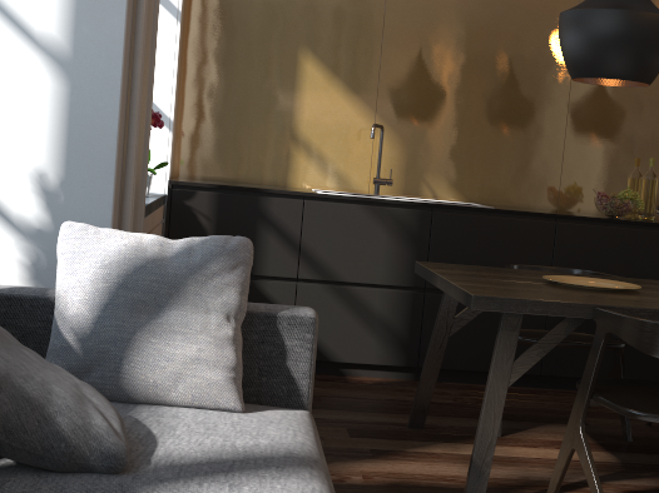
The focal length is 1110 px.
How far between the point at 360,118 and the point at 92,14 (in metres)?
3.04

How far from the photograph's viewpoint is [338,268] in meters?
5.38

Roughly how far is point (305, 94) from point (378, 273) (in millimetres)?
1183

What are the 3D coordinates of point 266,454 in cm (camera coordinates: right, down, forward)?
(-13, 43, 228)

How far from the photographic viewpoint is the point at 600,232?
18.0 feet

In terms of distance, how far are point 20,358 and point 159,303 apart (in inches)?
20.9

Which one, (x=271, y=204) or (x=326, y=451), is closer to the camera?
(x=326, y=451)

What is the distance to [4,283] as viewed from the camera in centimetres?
315

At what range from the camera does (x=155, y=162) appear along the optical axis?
18.0 feet

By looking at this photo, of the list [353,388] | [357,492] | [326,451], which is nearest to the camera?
[357,492]

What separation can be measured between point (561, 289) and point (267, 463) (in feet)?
5.93

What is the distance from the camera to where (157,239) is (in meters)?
2.76

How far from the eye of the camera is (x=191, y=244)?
9.06ft

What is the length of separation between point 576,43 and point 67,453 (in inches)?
97.0

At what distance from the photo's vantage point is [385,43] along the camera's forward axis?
6010 millimetres

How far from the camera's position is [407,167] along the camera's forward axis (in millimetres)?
6074

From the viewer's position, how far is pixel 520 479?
3.81 metres

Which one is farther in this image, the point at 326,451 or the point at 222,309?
the point at 326,451

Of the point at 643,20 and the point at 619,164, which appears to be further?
the point at 619,164

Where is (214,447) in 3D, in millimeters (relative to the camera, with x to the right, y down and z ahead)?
(-234, 412, 2275)

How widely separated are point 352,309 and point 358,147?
41.9 inches

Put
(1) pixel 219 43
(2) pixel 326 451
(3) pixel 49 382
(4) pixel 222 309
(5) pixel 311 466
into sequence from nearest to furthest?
(3) pixel 49 382 → (5) pixel 311 466 → (4) pixel 222 309 → (2) pixel 326 451 → (1) pixel 219 43

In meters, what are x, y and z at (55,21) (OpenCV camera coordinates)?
(-0.75, -0.62, 3.10)
